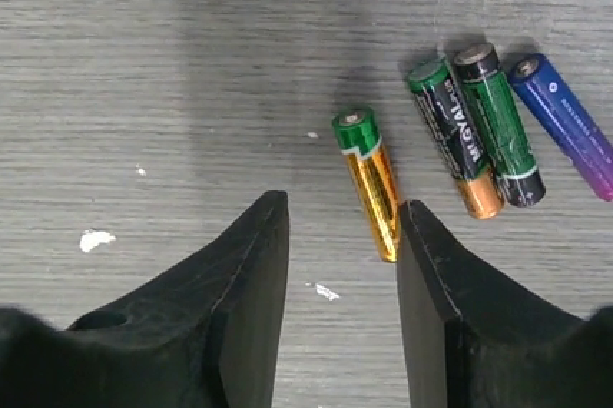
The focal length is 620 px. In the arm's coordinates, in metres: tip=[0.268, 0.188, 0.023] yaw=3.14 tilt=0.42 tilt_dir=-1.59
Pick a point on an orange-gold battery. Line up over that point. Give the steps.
Orange-gold battery: pixel (371, 192)
Spot straight below the gripper: (340, 184)
Gap right in the image ≈ 0.008 m
Gap up in the image ≈ 0.002 m
Image right, in the arm's axes = (cos(yaw), sin(yaw)) = (cos(3.14), sin(3.14)) = (-1.000, 0.002)
Image up, in the arm's axes = (-sin(yaw), cos(yaw)) = (-0.002, -1.000)
Move = gap right · image right + gap up · image up = 0.008 · (-1.000, 0.002) + 0.002 · (-0.002, -1.000) = (-0.008, -0.002) m
Goal = tip + move = (0.268, 0.188) + (-0.008, -0.002) = (0.260, 0.186) m
Distance to move = √((-0.008)² + (-0.002)²) = 0.008 m
Lined up before the move (within 0.02 m)? 0.008 < 0.02, so yes
